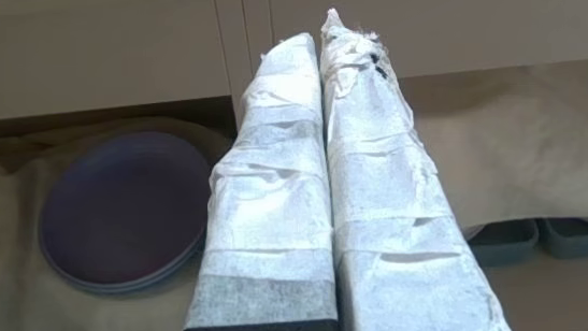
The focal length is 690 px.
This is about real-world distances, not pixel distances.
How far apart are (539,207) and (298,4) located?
0.434m

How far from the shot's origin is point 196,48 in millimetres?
396

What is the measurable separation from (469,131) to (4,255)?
498 millimetres

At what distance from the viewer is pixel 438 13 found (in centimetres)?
38.5

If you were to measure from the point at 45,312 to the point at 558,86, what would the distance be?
54.2 cm

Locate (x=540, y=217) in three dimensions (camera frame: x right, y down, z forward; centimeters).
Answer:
(25.2, 5.2, 73.4)

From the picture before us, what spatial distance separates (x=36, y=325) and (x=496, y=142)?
1.588ft

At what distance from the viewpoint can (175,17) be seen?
0.373 m

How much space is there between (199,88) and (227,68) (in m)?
0.027

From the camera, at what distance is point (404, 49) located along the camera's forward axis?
406 mm

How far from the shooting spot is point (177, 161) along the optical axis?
0.769m

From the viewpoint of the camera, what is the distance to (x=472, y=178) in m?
0.669

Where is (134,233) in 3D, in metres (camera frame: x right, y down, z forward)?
(-0.168, 0.071, 0.733)

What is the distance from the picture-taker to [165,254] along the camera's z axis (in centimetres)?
70.4

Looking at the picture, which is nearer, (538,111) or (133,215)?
(538,111)

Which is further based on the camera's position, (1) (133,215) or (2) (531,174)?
(1) (133,215)

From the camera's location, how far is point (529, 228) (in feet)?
2.471

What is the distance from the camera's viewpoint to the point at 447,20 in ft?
1.280

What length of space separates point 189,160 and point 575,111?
15.43 inches

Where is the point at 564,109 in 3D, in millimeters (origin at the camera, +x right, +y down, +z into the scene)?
(241, -51, 628)
